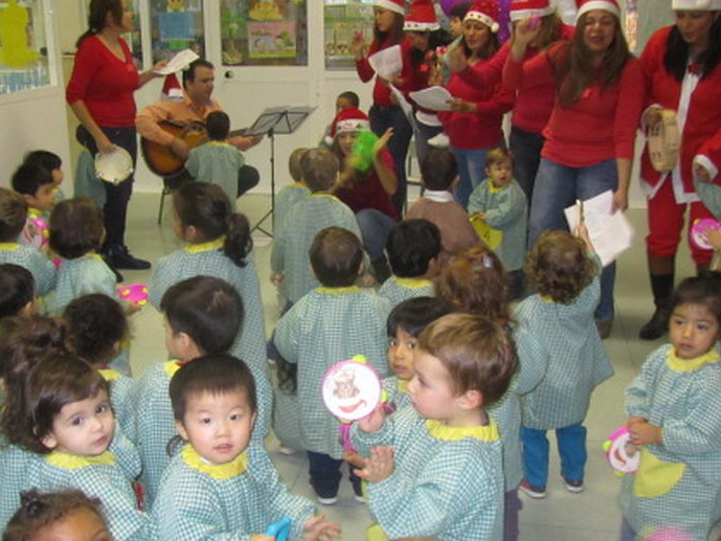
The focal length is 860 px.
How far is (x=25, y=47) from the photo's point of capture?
6453mm

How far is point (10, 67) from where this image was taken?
6.28m

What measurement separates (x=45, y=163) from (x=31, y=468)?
9.08ft

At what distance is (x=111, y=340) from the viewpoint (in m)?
2.32

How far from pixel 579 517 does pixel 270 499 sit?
5.05 ft

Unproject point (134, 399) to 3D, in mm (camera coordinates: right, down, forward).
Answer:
(-609, 347, 2292)

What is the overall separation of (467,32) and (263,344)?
287 centimetres

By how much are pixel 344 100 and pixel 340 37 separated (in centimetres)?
264

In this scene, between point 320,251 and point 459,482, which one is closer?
point 459,482

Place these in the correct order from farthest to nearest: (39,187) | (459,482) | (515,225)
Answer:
(515,225) → (39,187) → (459,482)

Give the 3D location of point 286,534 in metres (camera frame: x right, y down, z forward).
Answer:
(-0.16, 0.55, 1.79)

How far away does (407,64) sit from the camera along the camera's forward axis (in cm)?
598

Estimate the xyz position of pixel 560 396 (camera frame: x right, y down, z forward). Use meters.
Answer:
(0.68, 0.43, 2.97)

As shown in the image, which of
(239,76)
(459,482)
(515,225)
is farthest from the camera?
(239,76)

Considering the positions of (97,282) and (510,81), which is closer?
(97,282)

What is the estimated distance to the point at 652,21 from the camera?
26.5 feet

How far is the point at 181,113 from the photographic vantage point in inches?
247

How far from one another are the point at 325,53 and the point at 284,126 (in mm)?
2585

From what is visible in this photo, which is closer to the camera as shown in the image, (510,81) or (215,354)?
(215,354)

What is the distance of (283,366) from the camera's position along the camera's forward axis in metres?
3.25

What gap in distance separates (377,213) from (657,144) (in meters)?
1.46

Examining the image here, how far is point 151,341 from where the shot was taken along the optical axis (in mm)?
4677

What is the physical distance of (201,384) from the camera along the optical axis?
5.83 feet
